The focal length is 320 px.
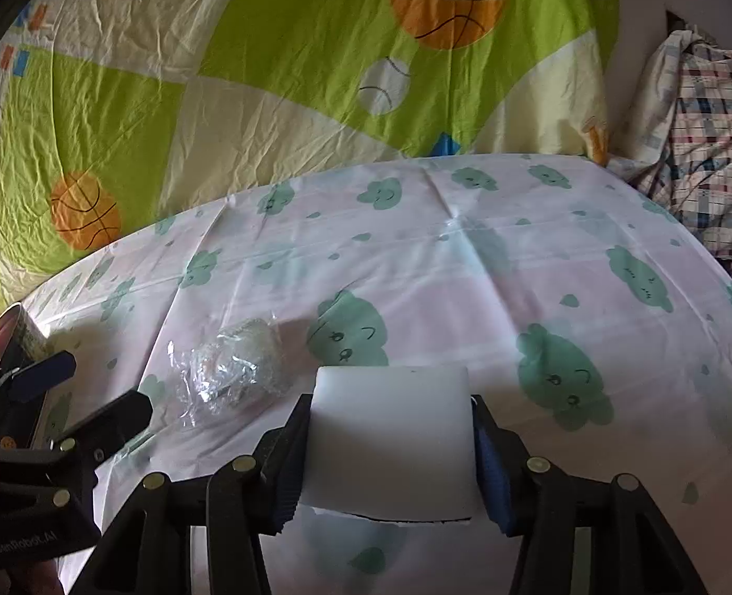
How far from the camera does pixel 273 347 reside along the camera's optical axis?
15.8 cm

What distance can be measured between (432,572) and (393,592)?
0.056 ft

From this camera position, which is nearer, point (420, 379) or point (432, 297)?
point (420, 379)

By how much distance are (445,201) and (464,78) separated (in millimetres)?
174

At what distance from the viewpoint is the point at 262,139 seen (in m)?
0.340

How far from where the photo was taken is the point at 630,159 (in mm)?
306

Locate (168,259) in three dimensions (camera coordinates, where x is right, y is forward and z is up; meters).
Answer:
(-0.212, 0.295, 0.044)

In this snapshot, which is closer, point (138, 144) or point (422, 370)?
point (422, 370)

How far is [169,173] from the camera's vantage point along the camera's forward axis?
1.111 ft

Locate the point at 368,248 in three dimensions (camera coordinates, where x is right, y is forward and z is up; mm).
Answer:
(1, 233, 36)

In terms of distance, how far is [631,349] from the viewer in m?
0.131

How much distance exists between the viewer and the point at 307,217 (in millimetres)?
291

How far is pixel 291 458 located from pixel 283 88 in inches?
14.33

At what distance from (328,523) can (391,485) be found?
4.6 cm

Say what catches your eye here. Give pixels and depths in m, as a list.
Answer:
- white sponge block (391, 435): 0.093 m
- pale cloth (490, 283): 0.186 m

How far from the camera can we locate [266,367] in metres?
0.148

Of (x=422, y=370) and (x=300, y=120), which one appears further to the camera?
(x=300, y=120)

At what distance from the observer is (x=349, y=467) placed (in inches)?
3.51
